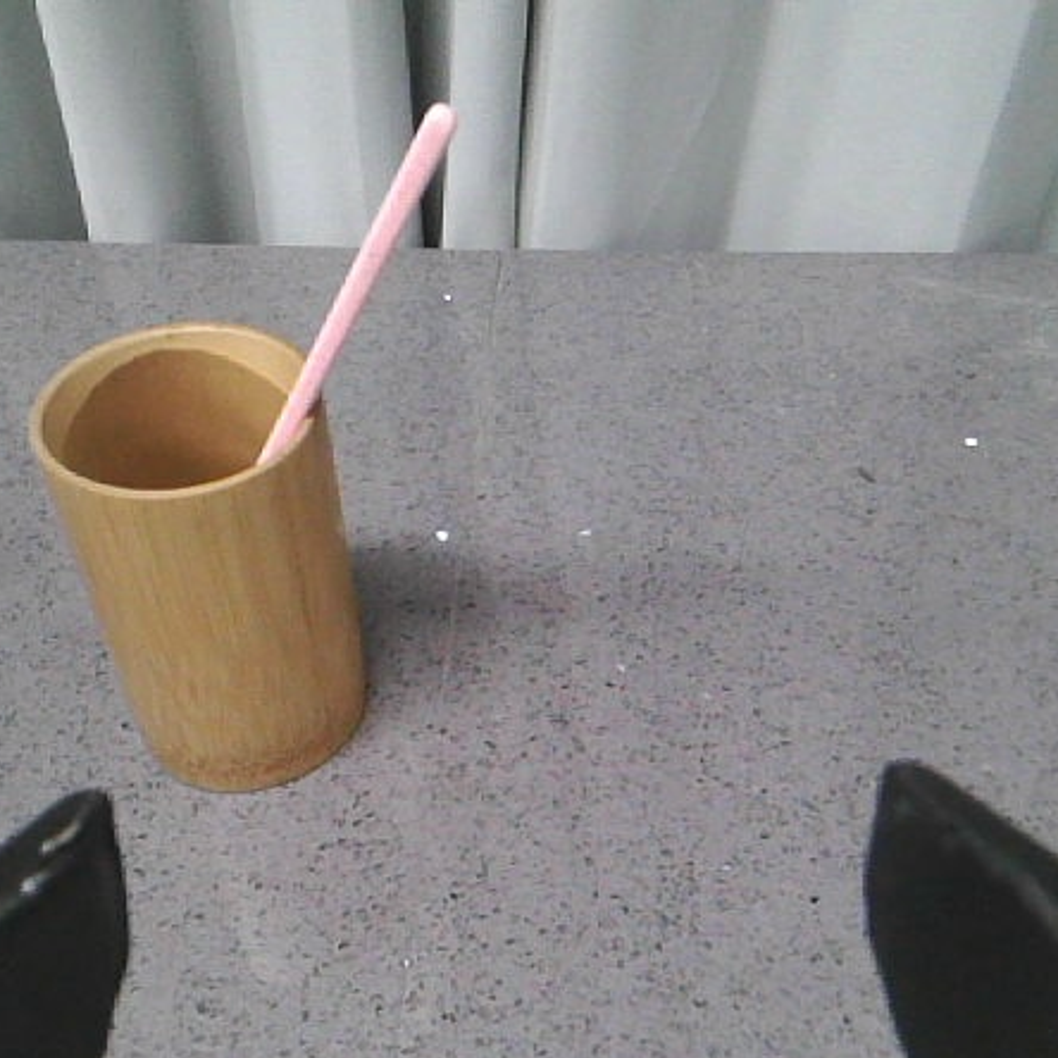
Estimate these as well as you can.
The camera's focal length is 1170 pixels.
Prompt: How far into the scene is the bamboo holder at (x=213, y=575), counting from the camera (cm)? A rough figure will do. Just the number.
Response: 31

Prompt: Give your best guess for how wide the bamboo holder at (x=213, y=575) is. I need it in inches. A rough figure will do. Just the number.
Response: 3

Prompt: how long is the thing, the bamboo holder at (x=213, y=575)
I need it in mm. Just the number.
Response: 147

